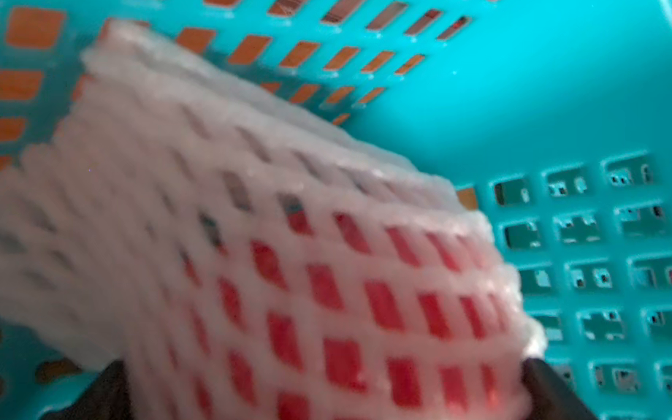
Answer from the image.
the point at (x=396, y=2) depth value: 8.5 centimeters
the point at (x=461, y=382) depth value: 8.3 centimeters
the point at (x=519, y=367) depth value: 9.3 centimeters
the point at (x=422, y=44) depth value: 10.5 centimeters
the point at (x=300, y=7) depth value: 7.7 centimeters
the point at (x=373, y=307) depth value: 7.8 centimeters
